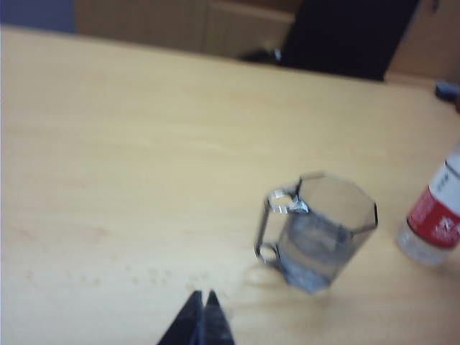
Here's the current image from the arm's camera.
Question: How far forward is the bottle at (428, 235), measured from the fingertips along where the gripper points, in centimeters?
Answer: 25.4

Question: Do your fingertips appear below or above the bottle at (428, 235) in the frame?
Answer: below

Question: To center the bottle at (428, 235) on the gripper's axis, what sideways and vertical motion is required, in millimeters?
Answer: right 244 and down 183

